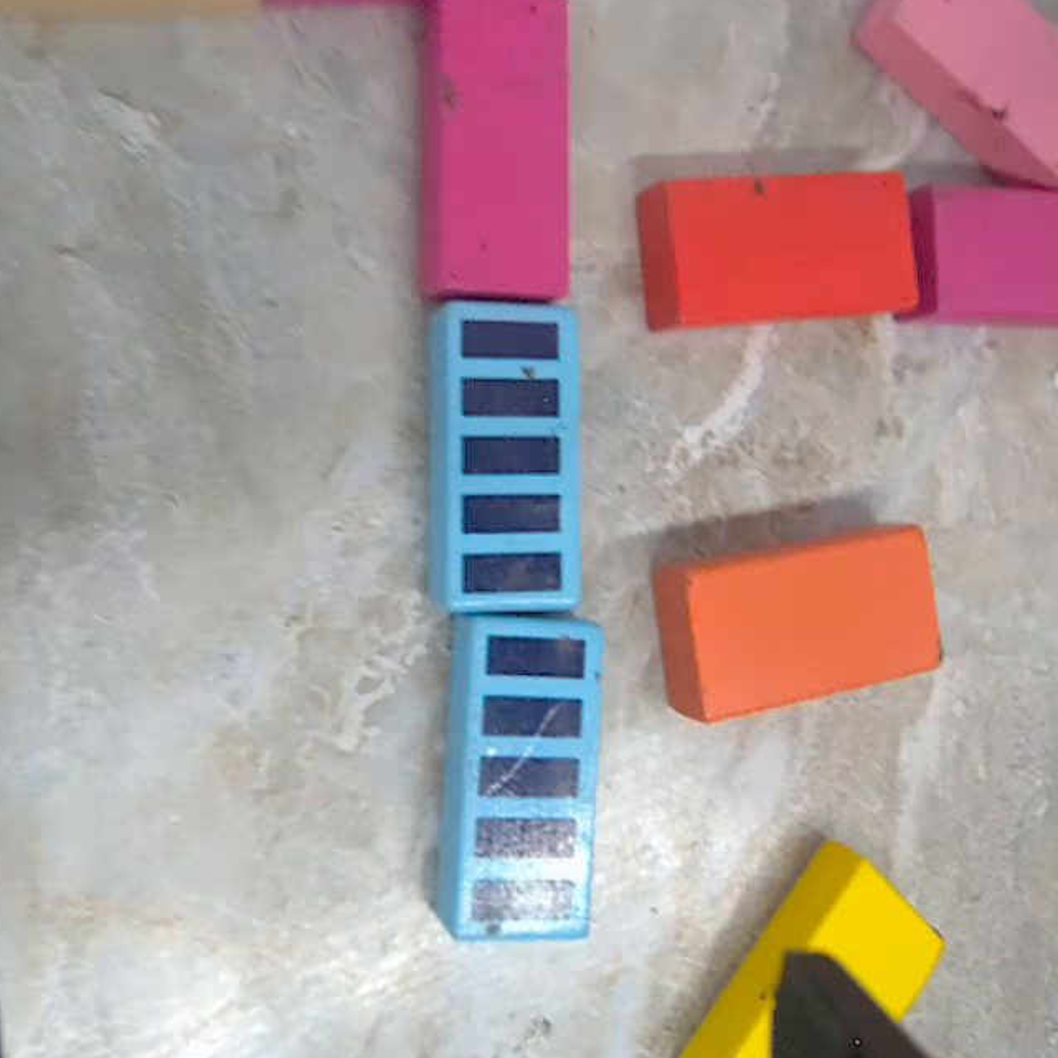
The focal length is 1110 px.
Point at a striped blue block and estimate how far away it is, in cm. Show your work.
Location: (504, 345)
Edge pixels: (431, 458), (578, 458)
Apparent span = 578 - 431 = 147 px
Actual span: about 3.1 cm
Distance = focal length * actual span / apparent span = 1110 * 3.1 / 147 = 23.4 cm
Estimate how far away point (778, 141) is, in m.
0.264
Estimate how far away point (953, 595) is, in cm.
26.6
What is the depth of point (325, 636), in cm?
22.6
